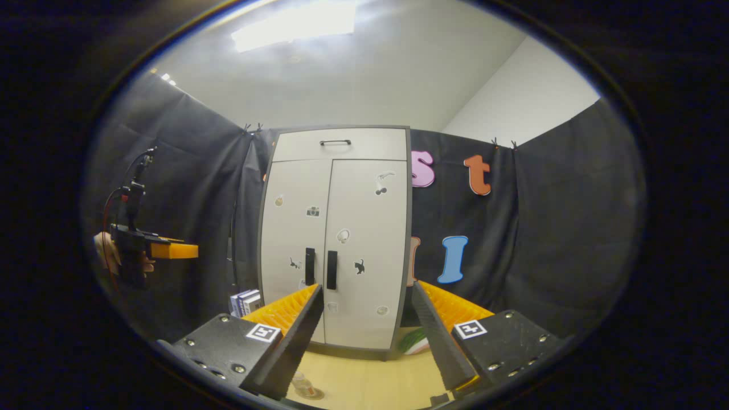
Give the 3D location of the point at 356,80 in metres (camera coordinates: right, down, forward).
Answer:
(-0.107, -1.733, 1.639)

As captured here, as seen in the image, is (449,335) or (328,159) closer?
(449,335)

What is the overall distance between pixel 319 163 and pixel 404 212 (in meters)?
0.342

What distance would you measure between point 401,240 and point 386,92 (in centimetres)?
223.4

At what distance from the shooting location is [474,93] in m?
1.623

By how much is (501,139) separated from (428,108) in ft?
4.433

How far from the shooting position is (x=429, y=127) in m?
2.577

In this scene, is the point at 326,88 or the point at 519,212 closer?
the point at 519,212

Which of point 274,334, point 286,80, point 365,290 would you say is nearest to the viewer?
point 274,334

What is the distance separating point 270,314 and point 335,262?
0.450 m

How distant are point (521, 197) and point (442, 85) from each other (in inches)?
72.53

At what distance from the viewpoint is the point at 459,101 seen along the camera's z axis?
1862mm

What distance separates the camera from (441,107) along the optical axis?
6.790ft

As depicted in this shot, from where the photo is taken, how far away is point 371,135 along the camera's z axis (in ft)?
2.065

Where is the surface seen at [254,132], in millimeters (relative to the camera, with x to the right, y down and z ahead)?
(-764, -601, 990)

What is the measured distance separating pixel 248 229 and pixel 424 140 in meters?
1.196

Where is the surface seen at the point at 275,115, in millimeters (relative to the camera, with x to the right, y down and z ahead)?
(-1316, -1565, 2123)

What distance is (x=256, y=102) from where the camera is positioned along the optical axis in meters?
1.743

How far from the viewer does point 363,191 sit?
57.5 cm

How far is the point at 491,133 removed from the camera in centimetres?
134.0

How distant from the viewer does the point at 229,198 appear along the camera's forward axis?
0.847 meters

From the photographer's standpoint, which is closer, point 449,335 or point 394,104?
point 449,335

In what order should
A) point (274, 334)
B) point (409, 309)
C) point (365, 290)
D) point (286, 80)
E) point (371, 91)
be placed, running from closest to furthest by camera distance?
point (274, 334) → point (365, 290) → point (409, 309) → point (286, 80) → point (371, 91)
